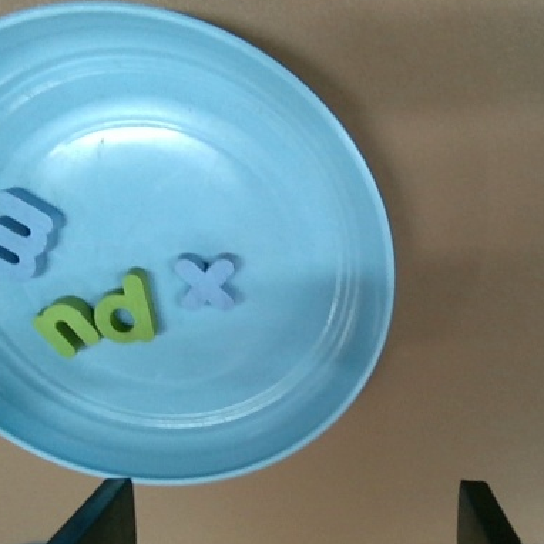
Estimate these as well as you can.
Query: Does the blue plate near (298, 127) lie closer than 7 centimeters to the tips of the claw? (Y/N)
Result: N
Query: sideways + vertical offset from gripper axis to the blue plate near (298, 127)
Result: left by 0.2 centimeters; up by 12.3 centimeters
